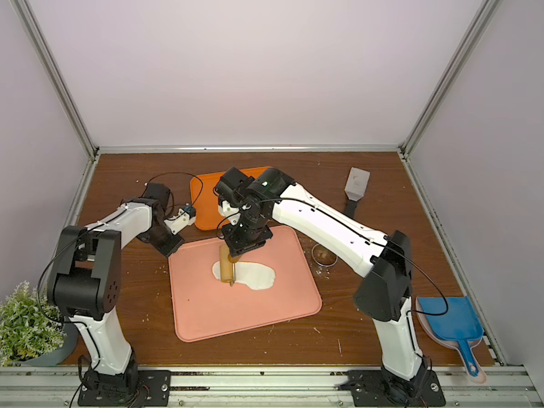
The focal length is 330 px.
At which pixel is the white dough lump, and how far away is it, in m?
(259, 277), 0.910 m
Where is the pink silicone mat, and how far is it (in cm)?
(195, 289), 90.1 cm
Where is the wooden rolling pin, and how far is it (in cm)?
(226, 271), 85.8 cm
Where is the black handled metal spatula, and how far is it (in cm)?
(355, 188), 112.4 cm
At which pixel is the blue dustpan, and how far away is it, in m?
(460, 327), 0.821 m
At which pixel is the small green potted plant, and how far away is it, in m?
(22, 328), 0.674 m
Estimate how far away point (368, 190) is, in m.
1.12
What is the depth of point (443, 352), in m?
0.80
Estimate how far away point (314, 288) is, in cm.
88.6
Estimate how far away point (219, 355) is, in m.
0.80
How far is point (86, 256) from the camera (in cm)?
56.0
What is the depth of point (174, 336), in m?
0.81
